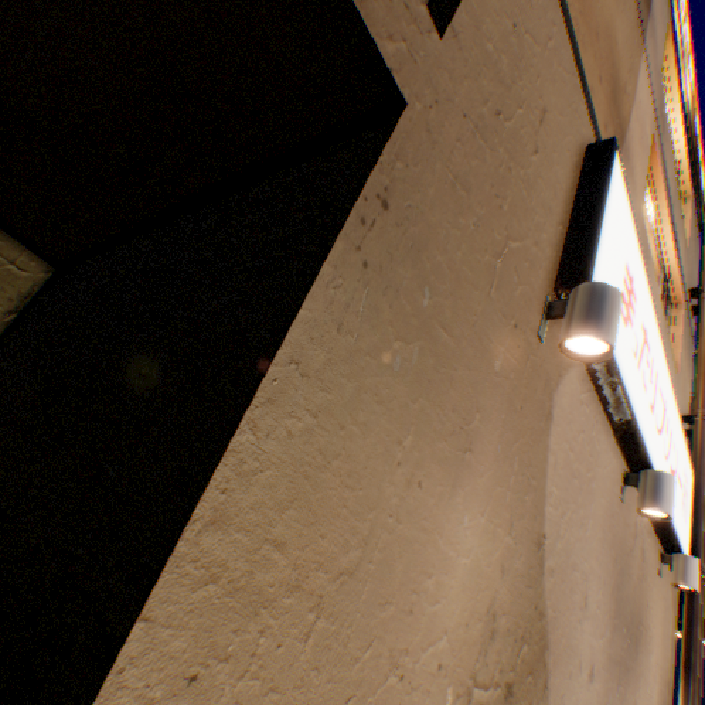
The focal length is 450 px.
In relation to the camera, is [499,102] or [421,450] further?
[499,102]

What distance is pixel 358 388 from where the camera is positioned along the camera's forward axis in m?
1.58

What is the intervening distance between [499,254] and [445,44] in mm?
1023

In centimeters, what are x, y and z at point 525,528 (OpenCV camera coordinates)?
(103, 105, 272)

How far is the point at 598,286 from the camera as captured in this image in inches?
109

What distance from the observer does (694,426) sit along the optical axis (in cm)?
790

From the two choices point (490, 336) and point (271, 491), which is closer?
point (271, 491)

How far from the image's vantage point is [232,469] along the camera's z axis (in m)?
1.18

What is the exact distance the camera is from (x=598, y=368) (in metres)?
3.54

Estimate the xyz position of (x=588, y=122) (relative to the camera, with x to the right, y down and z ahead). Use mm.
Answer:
(1971, -1928, 3926)

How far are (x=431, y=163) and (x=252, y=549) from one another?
65.8 inches

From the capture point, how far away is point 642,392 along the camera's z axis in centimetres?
428

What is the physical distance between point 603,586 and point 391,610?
10.9 ft

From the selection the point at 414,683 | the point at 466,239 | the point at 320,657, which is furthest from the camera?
the point at 466,239

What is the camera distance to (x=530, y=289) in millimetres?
2845

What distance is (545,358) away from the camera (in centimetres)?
304

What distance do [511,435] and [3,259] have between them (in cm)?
495

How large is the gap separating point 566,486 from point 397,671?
213 cm

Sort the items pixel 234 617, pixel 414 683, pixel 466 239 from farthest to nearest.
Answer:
pixel 466 239, pixel 414 683, pixel 234 617

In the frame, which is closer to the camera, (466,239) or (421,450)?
(421,450)

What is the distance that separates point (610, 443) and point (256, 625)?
162 inches

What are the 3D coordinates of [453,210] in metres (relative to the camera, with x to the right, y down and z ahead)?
(0.47, -0.66, 2.13)

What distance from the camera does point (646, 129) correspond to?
6047mm
